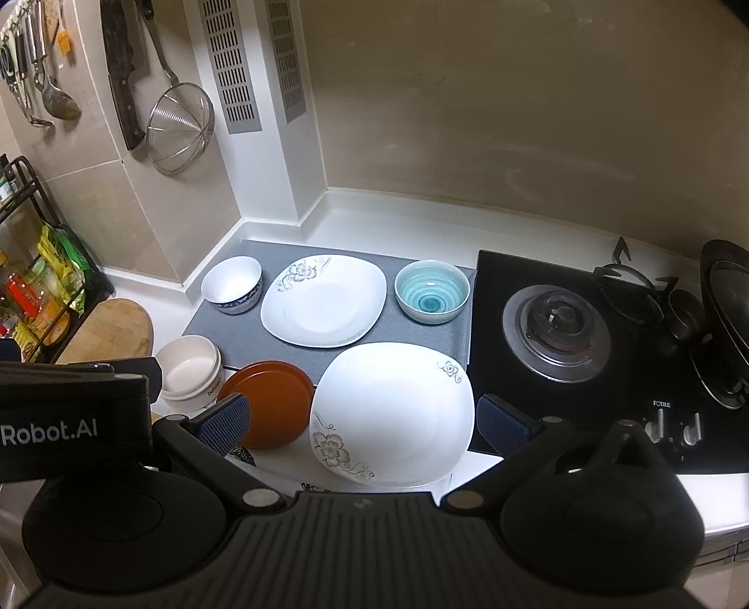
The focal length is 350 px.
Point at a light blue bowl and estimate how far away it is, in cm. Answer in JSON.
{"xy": [431, 290], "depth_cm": 58.9}
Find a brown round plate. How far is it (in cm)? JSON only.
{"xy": [276, 403], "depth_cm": 47.6}
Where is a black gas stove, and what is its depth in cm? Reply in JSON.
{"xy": [557, 328], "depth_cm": 48.9}
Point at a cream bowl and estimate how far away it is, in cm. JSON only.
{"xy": [189, 368], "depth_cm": 52.8}
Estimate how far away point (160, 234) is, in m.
0.522
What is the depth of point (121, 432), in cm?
6.7
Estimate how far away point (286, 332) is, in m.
0.551
